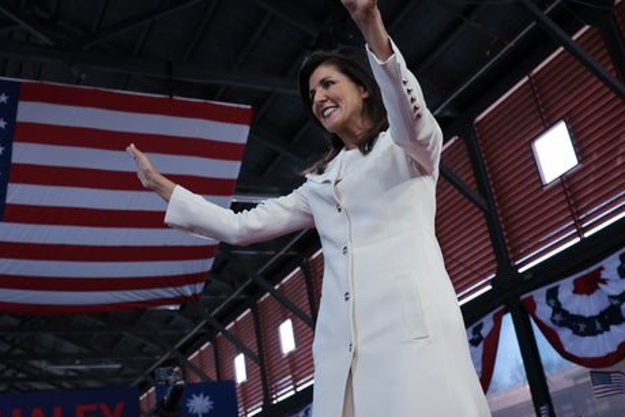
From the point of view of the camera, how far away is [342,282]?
1380 mm

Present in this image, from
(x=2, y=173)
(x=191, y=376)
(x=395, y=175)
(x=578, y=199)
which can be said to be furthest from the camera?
(x=191, y=376)

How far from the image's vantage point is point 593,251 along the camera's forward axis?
763cm

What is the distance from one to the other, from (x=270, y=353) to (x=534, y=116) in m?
7.65

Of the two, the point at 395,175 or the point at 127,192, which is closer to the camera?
the point at 395,175

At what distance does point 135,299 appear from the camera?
6.78 m

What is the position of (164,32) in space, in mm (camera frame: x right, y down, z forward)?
(-1898, -2257, 9589)

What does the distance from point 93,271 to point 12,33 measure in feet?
16.6

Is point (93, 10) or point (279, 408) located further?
point (279, 408)

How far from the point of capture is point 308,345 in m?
13.1

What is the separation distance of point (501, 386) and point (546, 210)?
2.10 meters

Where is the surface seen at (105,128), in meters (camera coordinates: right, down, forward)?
(-1.74, -0.67, 6.26)

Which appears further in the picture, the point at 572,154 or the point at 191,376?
the point at 191,376

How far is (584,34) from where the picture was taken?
796cm

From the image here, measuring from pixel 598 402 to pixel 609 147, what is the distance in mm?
2462

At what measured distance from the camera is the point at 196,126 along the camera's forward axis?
6.66 meters

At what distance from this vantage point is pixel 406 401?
1182mm

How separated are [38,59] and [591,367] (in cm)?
616

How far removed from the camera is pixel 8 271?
6.11 m

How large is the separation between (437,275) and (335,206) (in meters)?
0.27

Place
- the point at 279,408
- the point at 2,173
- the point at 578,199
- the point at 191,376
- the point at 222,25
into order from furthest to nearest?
the point at 191,376 > the point at 279,408 > the point at 222,25 > the point at 578,199 > the point at 2,173

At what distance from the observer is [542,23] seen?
24.5 ft

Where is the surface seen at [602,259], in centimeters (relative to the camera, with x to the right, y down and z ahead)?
(276, 49, 750)
